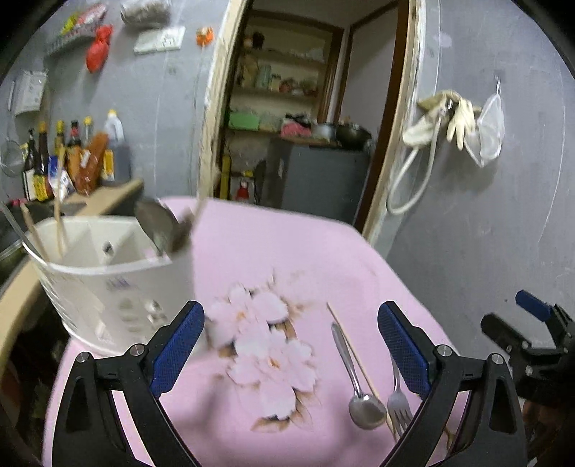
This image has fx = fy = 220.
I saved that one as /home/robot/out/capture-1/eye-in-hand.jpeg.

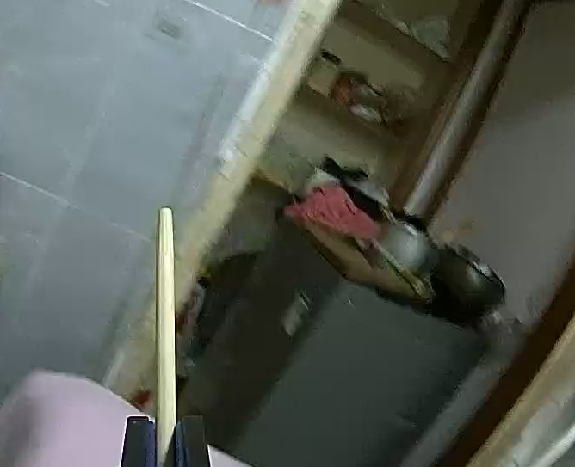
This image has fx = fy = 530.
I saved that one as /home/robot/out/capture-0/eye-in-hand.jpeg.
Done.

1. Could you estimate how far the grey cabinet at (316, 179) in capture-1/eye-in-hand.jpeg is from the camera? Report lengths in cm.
115cm.
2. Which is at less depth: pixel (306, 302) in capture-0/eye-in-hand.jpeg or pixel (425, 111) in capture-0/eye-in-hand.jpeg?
Pixel (306, 302) in capture-0/eye-in-hand.jpeg.
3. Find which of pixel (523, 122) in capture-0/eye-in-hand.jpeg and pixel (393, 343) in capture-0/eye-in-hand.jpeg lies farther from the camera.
Pixel (523, 122) in capture-0/eye-in-hand.jpeg.
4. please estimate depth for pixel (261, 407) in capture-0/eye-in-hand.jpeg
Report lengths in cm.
118cm.
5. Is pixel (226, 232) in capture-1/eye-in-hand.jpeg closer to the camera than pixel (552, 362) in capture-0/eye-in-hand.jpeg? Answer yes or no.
Yes.
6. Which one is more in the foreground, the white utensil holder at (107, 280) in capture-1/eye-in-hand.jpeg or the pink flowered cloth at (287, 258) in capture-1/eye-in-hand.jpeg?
The white utensil holder.
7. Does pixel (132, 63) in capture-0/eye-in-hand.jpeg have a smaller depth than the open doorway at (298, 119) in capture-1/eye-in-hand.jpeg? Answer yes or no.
Yes.
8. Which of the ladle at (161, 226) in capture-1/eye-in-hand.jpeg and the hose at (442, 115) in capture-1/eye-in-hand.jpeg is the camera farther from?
The hose.
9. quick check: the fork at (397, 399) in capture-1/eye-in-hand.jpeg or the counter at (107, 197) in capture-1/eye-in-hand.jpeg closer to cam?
The fork.
